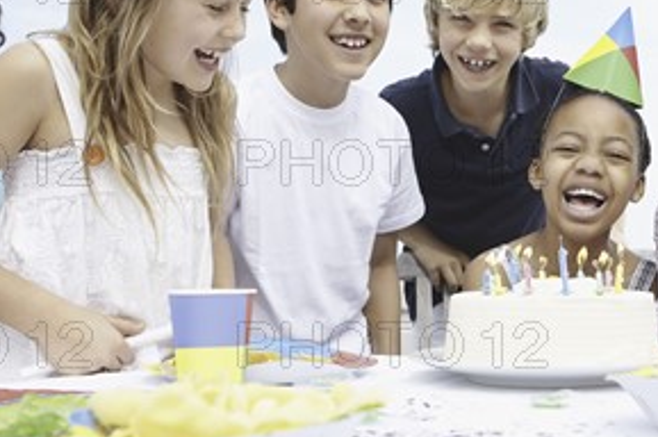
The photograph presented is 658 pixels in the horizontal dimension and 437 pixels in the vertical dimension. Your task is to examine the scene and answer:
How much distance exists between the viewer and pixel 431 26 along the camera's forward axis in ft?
7.52

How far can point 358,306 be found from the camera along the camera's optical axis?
2024 mm

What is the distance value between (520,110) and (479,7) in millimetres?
254

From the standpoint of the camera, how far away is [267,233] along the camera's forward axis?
194 cm

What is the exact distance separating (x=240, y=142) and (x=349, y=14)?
0.30 metres

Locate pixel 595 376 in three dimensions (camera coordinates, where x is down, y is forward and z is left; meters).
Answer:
(0.16, 0.98, -0.26)

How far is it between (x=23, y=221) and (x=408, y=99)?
1.03m

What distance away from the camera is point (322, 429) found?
1.93 feet

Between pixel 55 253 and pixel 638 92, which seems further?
pixel 638 92

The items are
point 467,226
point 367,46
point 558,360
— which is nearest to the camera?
point 558,360

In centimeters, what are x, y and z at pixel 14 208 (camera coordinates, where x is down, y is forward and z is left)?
(-1, 153, 44)

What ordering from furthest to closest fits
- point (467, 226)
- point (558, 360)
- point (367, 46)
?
point (467, 226)
point (367, 46)
point (558, 360)

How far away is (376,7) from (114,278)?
72 centimetres

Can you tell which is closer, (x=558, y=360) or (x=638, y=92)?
(x=558, y=360)

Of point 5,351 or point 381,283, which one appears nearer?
point 5,351

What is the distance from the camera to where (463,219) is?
7.63 feet

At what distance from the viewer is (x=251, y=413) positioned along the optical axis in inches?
24.3

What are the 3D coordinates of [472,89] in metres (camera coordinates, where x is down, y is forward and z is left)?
(-0.27, 2.14, -0.30)

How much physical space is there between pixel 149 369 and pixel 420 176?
4.15 ft

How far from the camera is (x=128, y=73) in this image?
1552 mm

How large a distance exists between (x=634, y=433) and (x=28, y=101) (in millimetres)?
1008

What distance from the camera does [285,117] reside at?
1.99 m

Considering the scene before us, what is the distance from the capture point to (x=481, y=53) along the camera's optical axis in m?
2.09
